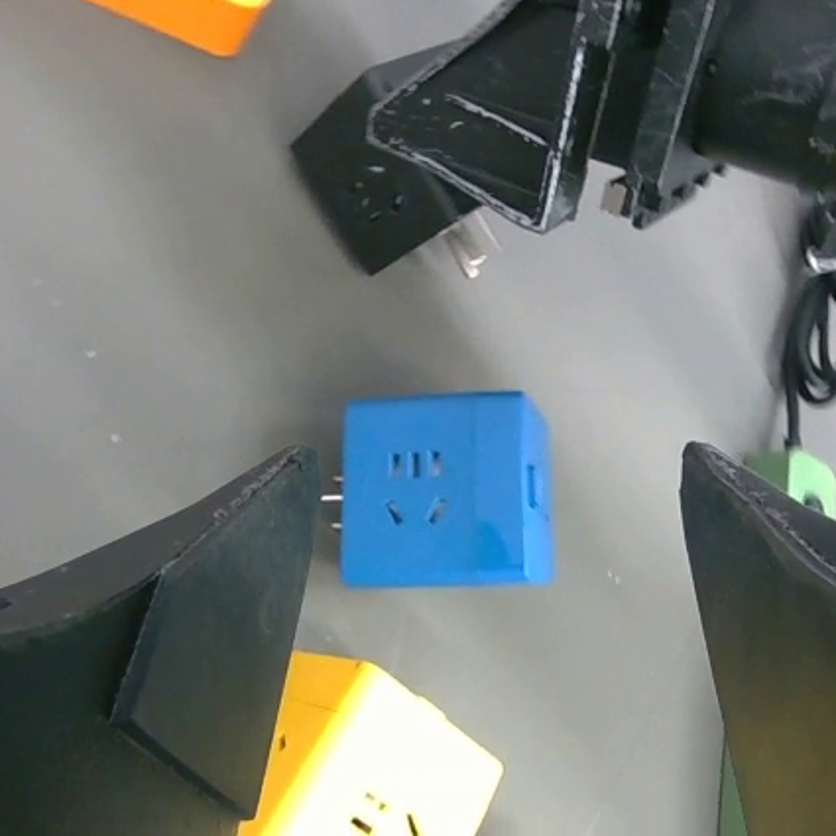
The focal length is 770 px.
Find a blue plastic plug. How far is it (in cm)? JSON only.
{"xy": [445, 473], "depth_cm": 23.6}
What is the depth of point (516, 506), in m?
0.229
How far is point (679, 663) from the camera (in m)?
0.368
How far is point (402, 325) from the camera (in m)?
0.317
